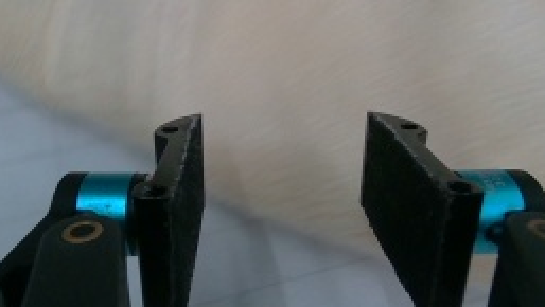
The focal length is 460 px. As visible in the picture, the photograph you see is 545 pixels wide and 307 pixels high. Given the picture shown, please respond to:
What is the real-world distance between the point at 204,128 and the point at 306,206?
42 mm

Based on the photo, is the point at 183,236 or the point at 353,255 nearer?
the point at 183,236

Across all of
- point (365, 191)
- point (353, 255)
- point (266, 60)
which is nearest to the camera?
point (365, 191)

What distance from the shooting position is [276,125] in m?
0.157

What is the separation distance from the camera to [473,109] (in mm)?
167

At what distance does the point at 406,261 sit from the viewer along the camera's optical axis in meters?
0.087

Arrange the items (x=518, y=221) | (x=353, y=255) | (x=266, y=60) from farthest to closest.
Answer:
(x=266, y=60), (x=353, y=255), (x=518, y=221)

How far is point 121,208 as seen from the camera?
2.98 inches

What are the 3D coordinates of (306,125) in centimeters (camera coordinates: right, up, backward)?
(1.1, 0.9, -15.8)

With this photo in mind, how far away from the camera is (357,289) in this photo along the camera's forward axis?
13.8 cm

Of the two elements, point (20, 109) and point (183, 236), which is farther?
point (20, 109)

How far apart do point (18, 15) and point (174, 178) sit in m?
0.134

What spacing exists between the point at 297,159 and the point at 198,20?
0.220 ft

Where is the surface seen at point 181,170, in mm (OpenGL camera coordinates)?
(-16, -3, -78)

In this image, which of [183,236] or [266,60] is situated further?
[266,60]

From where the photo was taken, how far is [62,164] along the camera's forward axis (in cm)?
14.5

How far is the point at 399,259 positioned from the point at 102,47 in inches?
5.03

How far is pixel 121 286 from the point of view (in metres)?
0.057

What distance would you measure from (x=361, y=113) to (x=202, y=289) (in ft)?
0.259

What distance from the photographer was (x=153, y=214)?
2.76 inches

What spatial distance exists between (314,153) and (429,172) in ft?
0.248

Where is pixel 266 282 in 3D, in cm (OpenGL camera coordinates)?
(-0.2, -3.8, -13.6)

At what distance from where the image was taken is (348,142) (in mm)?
157
